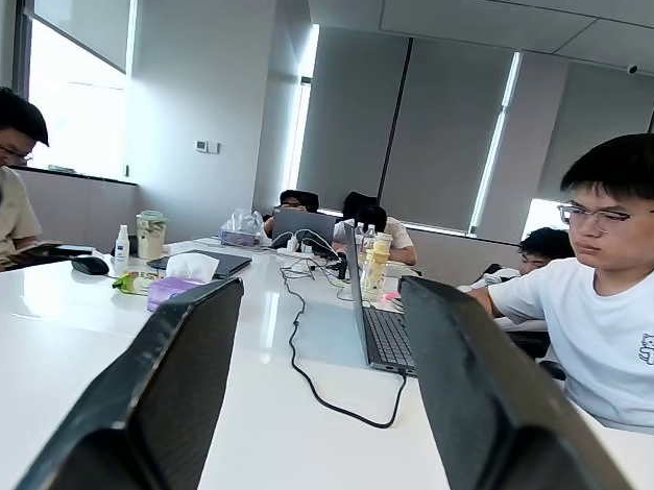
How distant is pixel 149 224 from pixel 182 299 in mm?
1051

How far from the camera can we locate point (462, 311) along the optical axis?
2.75 inches

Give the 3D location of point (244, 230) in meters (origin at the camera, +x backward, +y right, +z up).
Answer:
(-1.666, -0.433, 0.072)

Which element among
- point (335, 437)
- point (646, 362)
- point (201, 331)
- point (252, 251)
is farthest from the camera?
point (252, 251)

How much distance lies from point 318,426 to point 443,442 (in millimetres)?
340

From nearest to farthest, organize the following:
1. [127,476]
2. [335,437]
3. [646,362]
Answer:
[127,476], [335,437], [646,362]

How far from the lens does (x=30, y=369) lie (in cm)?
38.3

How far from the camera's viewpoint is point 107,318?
55.7 centimetres

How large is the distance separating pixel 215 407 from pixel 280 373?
0.41 metres

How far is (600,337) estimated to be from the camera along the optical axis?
624 mm

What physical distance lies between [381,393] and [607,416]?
52.3cm

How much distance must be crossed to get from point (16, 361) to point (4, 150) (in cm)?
89.7

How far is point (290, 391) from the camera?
42.2cm

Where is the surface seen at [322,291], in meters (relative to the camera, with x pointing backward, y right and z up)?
(-0.961, -0.013, -0.143)

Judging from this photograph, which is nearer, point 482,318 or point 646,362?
point 482,318

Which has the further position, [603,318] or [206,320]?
[603,318]

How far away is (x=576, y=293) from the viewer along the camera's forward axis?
69.6 centimetres

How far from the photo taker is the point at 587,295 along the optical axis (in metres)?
0.67

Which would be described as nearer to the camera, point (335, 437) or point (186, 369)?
point (186, 369)

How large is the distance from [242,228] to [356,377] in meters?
1.33

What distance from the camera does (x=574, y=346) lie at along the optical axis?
67.5 centimetres

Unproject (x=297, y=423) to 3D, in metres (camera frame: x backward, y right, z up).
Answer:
(-0.362, -0.035, -0.212)

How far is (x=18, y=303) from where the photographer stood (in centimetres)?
54.9
